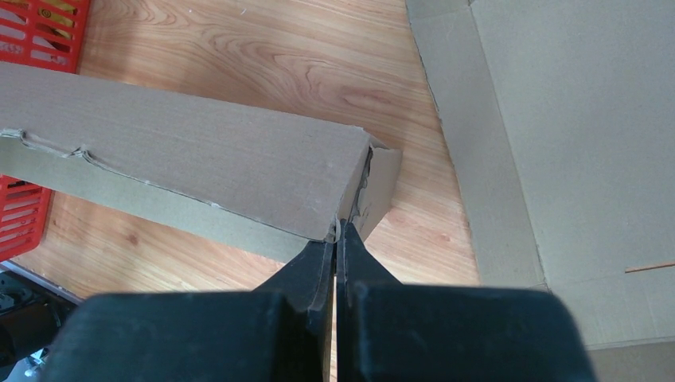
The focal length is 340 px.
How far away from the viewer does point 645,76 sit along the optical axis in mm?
266

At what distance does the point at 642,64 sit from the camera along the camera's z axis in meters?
0.27

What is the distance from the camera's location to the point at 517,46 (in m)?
0.29

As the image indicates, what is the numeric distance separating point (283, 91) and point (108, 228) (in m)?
0.29

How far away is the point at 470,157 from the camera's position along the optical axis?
0.29 metres

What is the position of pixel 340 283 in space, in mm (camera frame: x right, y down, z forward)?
(1, 22, 81)

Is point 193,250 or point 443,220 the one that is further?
point 193,250

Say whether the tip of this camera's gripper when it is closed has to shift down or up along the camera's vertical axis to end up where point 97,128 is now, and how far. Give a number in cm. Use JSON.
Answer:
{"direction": "up", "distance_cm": 4.8}

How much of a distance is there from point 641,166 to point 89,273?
619 mm

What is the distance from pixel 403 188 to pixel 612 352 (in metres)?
0.23

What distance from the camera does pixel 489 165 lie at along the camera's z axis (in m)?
0.30

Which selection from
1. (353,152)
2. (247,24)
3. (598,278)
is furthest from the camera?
(247,24)

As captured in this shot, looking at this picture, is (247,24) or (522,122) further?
(247,24)

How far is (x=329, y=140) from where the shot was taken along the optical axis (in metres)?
0.15

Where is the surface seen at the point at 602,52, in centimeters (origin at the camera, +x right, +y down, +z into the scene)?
(21.6, -10.9, 27.1)

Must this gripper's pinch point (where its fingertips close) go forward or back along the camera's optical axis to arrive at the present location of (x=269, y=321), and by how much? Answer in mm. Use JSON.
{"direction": "back", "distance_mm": 114}

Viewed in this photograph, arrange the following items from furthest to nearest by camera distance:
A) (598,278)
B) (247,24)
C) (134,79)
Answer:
(134,79) → (247,24) → (598,278)

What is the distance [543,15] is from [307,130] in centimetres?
24.9

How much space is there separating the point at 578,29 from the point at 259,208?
300 mm

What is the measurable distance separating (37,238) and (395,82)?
506 millimetres

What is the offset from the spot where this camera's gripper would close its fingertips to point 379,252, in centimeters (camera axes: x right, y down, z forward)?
(5.1, 4.6, 19.4)

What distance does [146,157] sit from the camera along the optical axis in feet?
0.51

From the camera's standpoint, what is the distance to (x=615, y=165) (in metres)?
0.28

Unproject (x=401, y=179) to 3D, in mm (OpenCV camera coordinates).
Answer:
(65, -9, 328)

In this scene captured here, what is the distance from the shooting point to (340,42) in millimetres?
327

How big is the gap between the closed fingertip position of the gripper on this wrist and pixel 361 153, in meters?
0.04

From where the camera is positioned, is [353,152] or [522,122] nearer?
[353,152]
